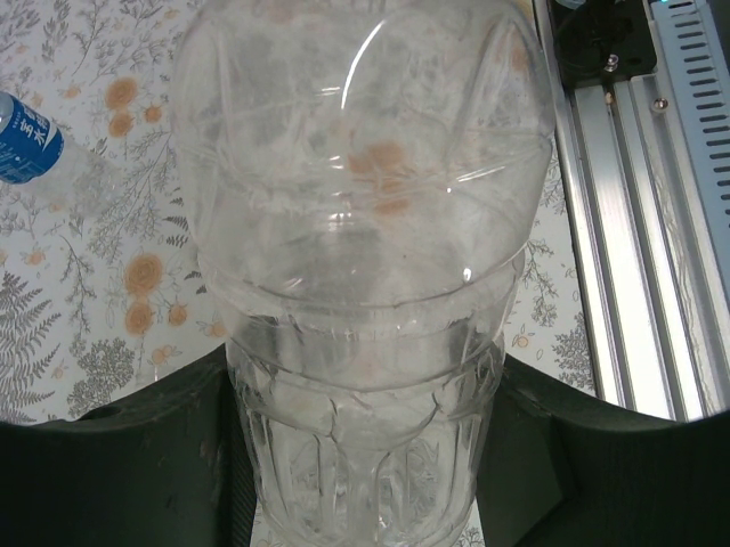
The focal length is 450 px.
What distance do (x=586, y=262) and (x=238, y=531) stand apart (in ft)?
1.008

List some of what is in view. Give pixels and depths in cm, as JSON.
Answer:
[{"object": "blue-labelled bottle", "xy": [25, 137], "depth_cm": 34.9}]

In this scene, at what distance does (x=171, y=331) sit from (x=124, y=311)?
0.054 metres

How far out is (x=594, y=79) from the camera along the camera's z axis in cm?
36.1

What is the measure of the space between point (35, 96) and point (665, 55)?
25.25 inches

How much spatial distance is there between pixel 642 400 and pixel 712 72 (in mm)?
264

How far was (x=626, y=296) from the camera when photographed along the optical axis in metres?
0.320

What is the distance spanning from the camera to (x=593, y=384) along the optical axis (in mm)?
309

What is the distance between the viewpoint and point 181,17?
49.2cm

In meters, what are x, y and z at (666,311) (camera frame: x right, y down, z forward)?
(0.216, 0.026, 0.312)

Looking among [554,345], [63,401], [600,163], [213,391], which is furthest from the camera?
[63,401]

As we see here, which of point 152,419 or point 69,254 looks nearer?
point 152,419

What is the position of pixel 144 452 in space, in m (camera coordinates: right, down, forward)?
(-0.032, 0.026, 0.065)

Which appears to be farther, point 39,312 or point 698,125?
point 39,312

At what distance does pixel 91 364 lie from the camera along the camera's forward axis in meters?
0.400

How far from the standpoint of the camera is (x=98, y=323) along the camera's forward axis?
0.410m

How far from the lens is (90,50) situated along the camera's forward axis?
510mm

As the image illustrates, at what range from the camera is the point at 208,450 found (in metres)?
0.089
